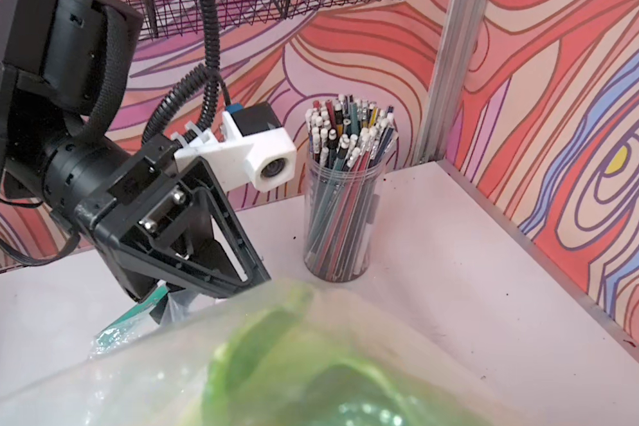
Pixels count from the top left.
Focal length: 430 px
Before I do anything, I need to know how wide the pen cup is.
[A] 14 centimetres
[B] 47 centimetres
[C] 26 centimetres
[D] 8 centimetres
D

